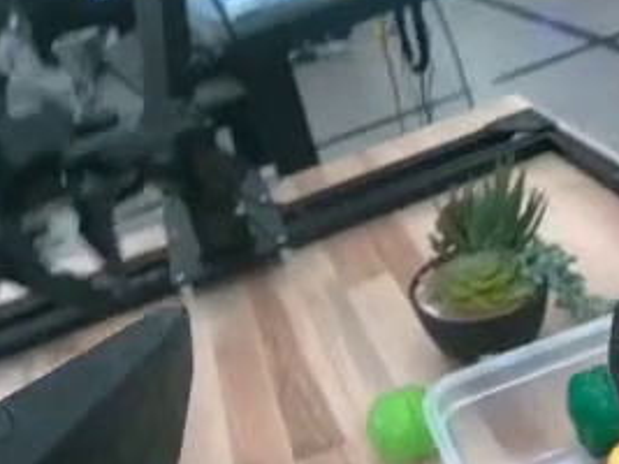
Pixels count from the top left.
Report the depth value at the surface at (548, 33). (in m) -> 3.586m.
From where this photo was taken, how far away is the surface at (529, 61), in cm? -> 335.8cm.
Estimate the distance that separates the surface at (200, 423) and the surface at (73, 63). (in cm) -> 101.1cm.
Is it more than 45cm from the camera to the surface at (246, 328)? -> Yes.
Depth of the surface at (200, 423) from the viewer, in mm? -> 604mm.
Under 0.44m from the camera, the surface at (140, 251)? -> No.
